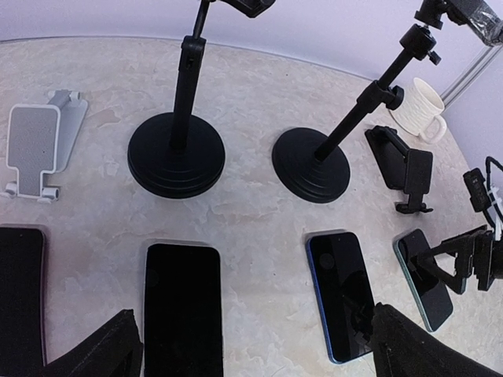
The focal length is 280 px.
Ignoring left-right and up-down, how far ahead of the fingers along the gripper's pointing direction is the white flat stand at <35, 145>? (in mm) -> 152mm
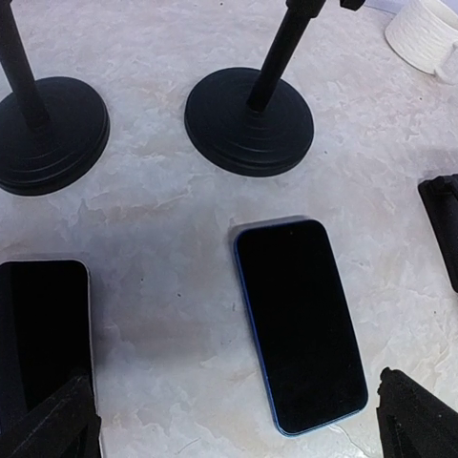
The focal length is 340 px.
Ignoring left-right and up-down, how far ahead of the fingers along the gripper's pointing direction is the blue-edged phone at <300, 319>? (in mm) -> 109mm
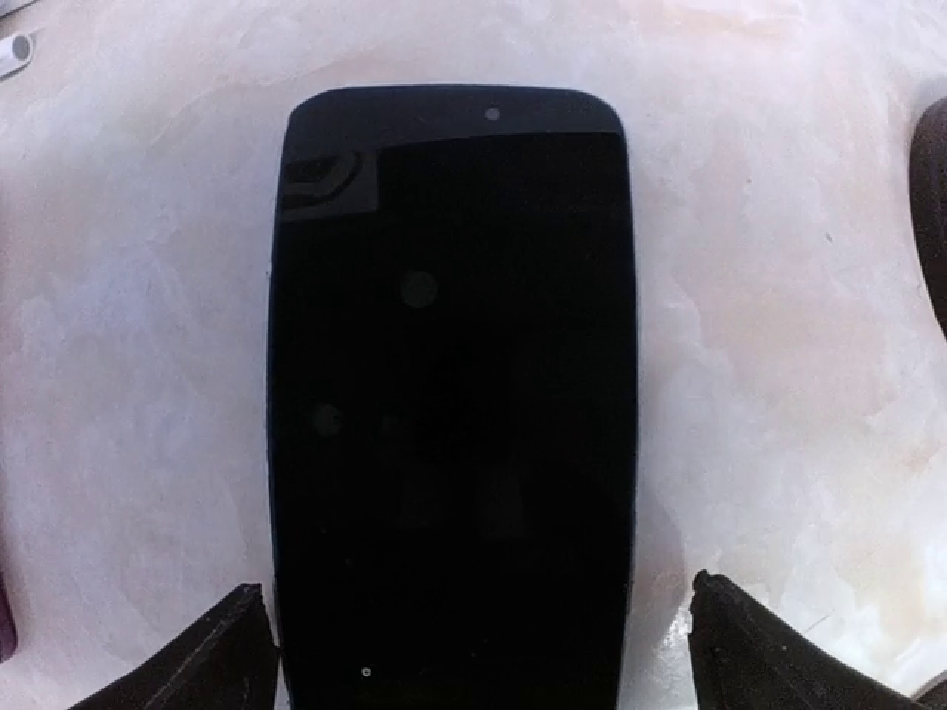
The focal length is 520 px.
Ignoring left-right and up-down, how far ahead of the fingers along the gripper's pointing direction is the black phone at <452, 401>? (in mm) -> 19mm
